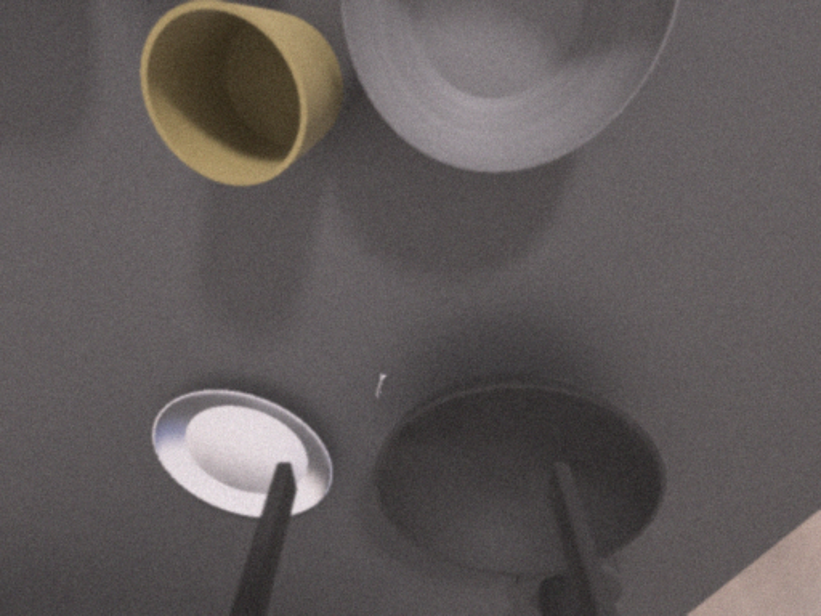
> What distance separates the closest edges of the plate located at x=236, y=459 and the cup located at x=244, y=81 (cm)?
18
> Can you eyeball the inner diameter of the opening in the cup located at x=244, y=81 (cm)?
6
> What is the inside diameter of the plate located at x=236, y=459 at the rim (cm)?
14
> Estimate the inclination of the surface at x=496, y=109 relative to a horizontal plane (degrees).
47
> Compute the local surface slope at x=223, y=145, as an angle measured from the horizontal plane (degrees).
89
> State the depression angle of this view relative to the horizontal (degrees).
59
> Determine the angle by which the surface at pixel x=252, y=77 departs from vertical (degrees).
90
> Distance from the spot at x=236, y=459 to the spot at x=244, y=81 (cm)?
29
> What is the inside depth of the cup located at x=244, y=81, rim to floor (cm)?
6
